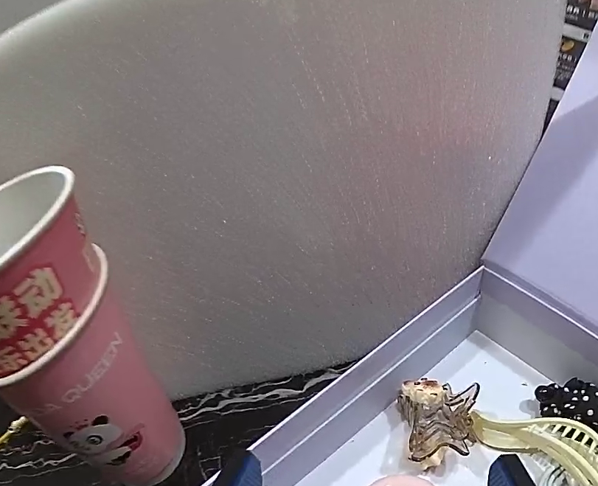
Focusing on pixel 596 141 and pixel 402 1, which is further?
pixel 596 141

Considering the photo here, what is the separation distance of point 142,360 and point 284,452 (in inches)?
3.40

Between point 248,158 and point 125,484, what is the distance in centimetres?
20.0

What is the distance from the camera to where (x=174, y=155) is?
0.20 metres

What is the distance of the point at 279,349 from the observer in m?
0.27

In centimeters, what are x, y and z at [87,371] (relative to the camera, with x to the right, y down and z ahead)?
(-9.2, 4.9, 17.3)

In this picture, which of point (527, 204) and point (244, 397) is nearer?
point (527, 204)

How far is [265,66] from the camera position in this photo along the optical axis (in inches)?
7.19

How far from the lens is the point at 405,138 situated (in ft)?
0.70

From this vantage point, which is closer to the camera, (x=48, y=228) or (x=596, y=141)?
(x=48, y=228)

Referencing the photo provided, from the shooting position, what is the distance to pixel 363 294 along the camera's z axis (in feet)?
0.85

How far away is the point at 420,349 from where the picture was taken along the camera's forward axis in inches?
9.68

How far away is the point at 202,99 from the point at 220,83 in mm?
10

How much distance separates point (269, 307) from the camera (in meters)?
0.25

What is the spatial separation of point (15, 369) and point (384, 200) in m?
0.19

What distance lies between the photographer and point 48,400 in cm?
16.3

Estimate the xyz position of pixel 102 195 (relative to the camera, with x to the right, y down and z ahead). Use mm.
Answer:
(-93, -26, 201)

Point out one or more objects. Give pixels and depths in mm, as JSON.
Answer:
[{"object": "lavender box", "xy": [364, 371], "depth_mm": 222}, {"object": "cream clip", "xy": [575, 452], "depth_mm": 173}]
